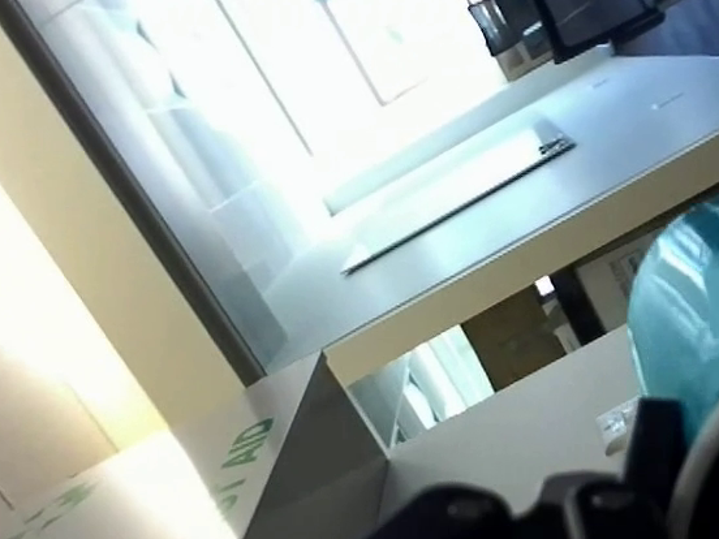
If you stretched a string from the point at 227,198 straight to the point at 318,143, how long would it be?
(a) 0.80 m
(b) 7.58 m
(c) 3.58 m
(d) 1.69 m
(d) 1.69 m
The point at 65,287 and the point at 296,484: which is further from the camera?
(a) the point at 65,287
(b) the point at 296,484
(a) the point at 65,287
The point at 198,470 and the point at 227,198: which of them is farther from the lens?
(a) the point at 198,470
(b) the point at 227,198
(b) the point at 227,198
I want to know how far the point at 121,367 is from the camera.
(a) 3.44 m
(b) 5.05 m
(a) 3.44 m
